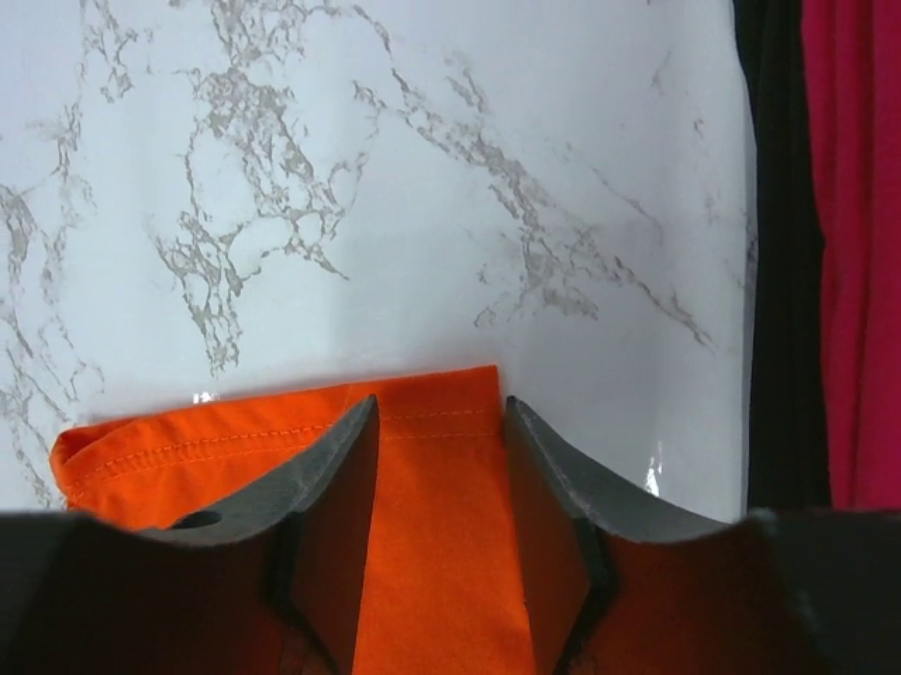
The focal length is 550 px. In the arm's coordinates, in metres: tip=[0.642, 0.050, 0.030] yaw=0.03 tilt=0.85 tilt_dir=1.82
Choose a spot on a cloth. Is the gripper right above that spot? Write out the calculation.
Cloth: pixel (852, 49)
Going straight down, the gripper lands at: (446, 411)
Error right in the picture ≈ 0.086 m
Error up in the picture ≈ 0.077 m
Picture right, in the arm's axes = (cos(yaw), sin(yaw)) = (cos(0.03), sin(0.03)) = (1.000, 0.030)
Picture up, in the arm's axes = (-sin(yaw), cos(yaw)) = (-0.030, 1.000)
Move = error right * picture right + error up * picture up = 0.086 * (1.000, 0.030) + 0.077 * (-0.030, 1.000) = (0.084, 0.080) m
Target = tip + move = (0.642, 0.050) + (0.084, 0.080) = (0.726, 0.130) m
Distance to move = sqrt(0.084^2 + 0.080^2) = 0.116 m
Lined up (within 0.02 m)? 0.116 >= 0.02, so no
